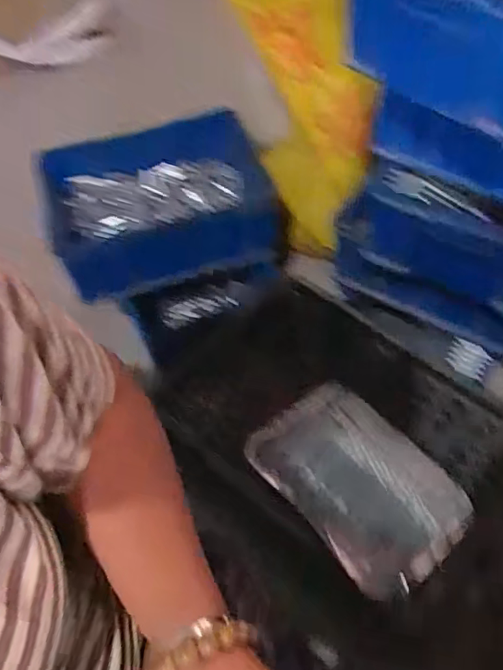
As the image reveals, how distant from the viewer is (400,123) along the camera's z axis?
71.1cm

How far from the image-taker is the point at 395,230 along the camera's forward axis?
833mm

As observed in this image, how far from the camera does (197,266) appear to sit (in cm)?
103.6

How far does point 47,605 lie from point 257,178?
3.377ft

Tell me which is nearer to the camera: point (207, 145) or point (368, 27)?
point (368, 27)

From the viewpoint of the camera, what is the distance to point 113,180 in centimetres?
116.2

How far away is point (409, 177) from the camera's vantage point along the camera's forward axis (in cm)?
79.1

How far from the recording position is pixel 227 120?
1.144m

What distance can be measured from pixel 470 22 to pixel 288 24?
0.471 metres

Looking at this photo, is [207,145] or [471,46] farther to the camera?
[207,145]

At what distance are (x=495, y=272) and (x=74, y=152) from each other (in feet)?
2.730

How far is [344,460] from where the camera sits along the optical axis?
2.247 feet

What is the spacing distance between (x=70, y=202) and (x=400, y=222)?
675 millimetres

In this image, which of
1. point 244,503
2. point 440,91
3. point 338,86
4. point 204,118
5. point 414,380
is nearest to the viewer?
point 440,91

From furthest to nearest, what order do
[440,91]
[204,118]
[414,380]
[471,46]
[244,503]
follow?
1. [204,118]
2. [414,380]
3. [244,503]
4. [440,91]
5. [471,46]

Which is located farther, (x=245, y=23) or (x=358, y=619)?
(x=245, y=23)

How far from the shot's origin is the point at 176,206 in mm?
1179

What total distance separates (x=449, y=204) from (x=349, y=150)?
29.7 cm

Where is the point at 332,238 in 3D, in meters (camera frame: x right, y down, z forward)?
(0.163, -0.184, 1.085)

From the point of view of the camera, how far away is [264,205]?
3.884ft

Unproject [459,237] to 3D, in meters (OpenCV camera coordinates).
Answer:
(0.292, -0.131, 0.758)

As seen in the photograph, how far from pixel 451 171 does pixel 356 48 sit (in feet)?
0.632

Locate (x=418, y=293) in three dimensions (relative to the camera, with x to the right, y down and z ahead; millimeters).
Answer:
(293, -67, 938)
